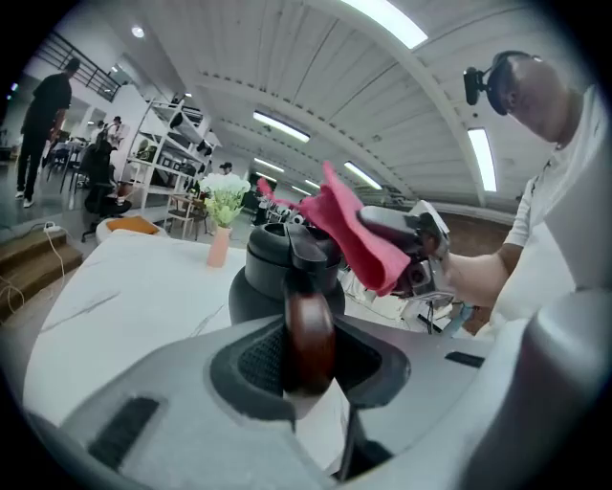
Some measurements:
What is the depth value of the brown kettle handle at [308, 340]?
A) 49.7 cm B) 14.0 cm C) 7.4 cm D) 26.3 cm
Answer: C
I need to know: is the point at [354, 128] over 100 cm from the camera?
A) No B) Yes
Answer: B
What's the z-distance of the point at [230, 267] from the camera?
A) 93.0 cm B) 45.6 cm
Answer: B
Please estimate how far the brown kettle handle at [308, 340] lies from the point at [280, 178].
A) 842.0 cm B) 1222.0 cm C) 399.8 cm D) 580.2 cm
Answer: D
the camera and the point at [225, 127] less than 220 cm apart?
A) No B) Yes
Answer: A
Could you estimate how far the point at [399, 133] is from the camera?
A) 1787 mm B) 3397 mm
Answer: A
